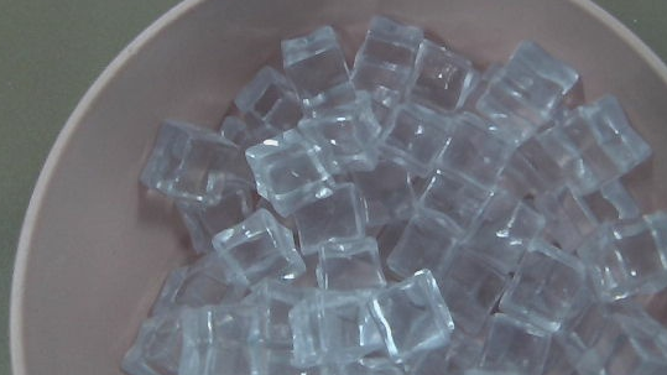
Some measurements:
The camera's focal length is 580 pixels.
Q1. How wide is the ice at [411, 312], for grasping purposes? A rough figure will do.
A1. 2 centimetres

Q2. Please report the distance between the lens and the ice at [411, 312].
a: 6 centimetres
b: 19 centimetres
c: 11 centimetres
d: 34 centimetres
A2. b: 19 centimetres

